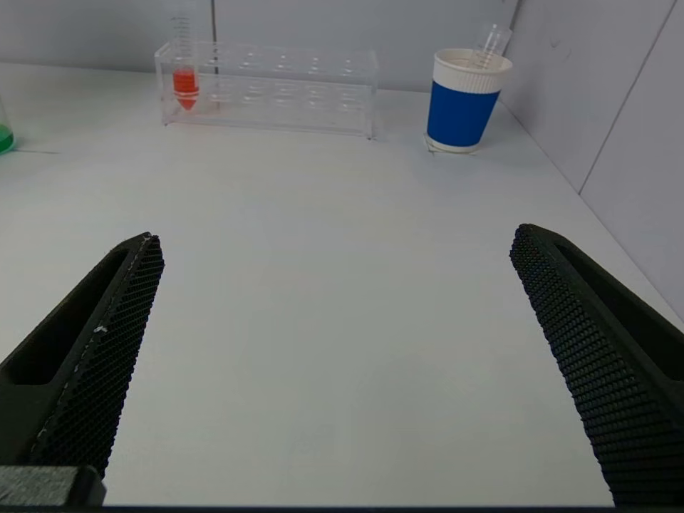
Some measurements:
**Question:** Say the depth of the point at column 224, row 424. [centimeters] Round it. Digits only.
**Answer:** 23

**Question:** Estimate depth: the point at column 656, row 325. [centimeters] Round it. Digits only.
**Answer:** 9

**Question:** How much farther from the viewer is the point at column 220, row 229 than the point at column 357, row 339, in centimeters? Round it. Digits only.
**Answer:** 7

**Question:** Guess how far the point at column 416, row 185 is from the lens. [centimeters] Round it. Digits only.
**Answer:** 45

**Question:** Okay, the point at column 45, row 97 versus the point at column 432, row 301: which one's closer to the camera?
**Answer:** point at column 432, row 301

